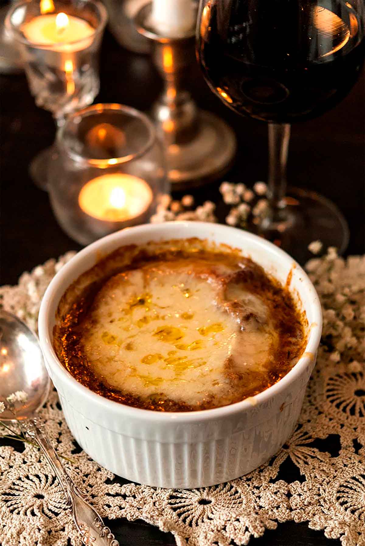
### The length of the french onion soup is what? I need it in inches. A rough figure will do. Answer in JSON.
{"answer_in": 4}

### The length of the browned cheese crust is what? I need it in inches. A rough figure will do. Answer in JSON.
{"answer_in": 4}

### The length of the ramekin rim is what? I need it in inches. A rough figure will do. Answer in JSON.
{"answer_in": 4}

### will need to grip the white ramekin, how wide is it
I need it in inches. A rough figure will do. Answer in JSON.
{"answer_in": 4}

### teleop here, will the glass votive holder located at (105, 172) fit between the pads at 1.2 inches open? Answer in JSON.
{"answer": false}

